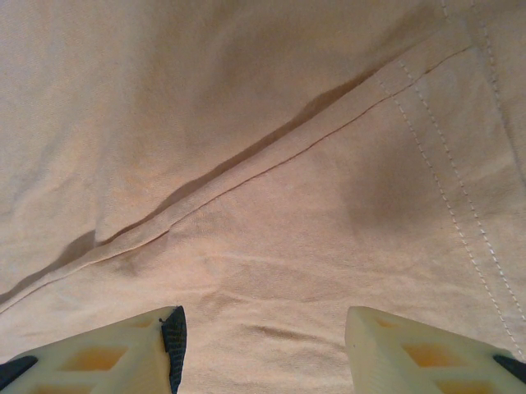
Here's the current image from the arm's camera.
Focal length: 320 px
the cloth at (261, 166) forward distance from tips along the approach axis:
46mm
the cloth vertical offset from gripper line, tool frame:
up 31mm
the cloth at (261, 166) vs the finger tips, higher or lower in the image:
higher
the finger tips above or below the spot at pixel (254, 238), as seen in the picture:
below
